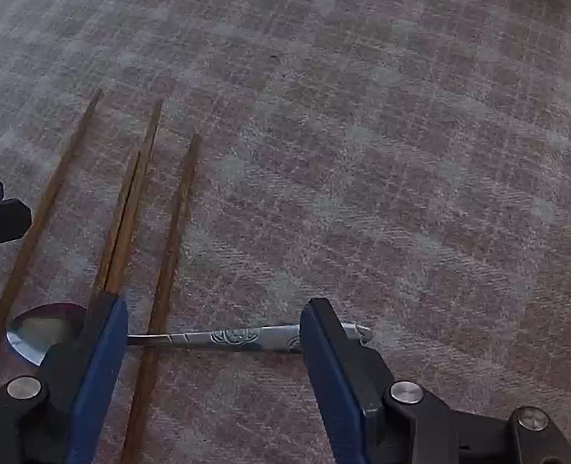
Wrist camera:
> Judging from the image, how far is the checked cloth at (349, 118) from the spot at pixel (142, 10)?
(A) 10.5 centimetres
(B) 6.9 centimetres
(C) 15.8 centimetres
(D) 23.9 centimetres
(C)
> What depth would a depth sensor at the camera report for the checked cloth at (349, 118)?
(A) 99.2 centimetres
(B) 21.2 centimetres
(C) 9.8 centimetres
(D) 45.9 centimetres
(B)
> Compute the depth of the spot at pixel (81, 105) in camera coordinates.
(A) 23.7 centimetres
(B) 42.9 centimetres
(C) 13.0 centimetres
(A)
